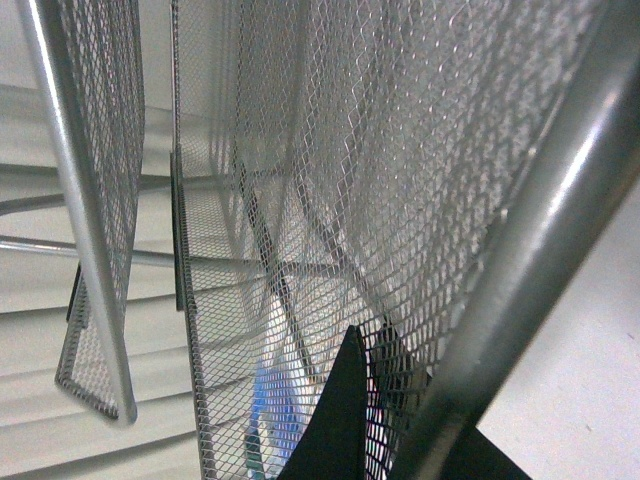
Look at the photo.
(1) Is the point at <363, 433> further away from the camera than the point at <570, 355>? (Y/N)
Solution: N
(2) Is the separation between the point at <304, 447> and the camera under 10 cm? (Y/N)
Solution: Y
(3) Assess if the point at <54, 139> is at a larger distance from the camera than the point at <131, 405>. (Y/N)
Solution: N
(4) How far do you reckon the point at <363, 433> is from the point at <131, 405> (cm)?
Solution: In the real scene, the point at <363, 433> and the point at <131, 405> are separated by 14.4 cm, point to point.
(5) Depth-wise, how much farther is the point at <612, 112> than the point at <70, 64> (cm)?
Solution: Behind the point at <70, 64>, at a greater camera distance, sits the point at <612, 112>, by 3.2 cm.
(6) How far apart, point to point, are the point at <70, 64> and the point at <304, 447> (cm)?
Solution: The 3D distance between the point at <70, 64> and the point at <304, 447> comes to 9.6 cm.
